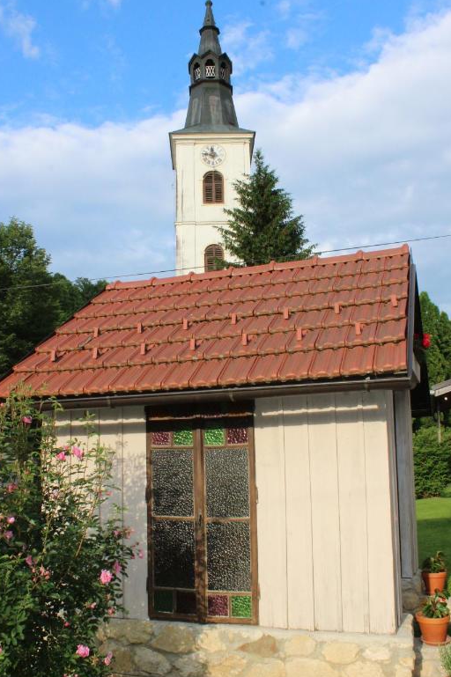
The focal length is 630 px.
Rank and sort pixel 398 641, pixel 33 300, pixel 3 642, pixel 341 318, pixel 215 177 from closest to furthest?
pixel 3 642
pixel 398 641
pixel 341 318
pixel 33 300
pixel 215 177

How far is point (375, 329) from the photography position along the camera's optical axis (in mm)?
5612

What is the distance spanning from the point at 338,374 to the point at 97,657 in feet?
9.21

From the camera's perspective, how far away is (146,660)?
223 inches

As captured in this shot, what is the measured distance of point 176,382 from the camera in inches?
221

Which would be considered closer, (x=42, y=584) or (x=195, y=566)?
(x=42, y=584)

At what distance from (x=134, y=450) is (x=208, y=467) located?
30.7 inches

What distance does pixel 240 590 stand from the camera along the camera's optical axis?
221 inches

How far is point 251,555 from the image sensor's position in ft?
18.4

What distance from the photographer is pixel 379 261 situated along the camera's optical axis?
7108 mm

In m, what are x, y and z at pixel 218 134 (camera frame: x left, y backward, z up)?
(0.47, -39.36, 12.74)

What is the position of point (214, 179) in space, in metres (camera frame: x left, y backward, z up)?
(0.69, -39.02, 9.87)

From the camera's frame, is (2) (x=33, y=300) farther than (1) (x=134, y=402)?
Yes

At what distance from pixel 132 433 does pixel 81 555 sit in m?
2.03

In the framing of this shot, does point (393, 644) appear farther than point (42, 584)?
Yes

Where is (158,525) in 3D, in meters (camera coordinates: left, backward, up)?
(0.63, -5.93, -1.78)

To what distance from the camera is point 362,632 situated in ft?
16.9

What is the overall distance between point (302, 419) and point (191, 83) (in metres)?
41.1

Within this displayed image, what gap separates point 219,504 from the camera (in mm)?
5794

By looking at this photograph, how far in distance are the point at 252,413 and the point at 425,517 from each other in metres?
12.2

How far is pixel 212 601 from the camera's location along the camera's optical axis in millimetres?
5672

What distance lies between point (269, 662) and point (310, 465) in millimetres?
1694

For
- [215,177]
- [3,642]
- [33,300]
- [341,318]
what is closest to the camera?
[3,642]
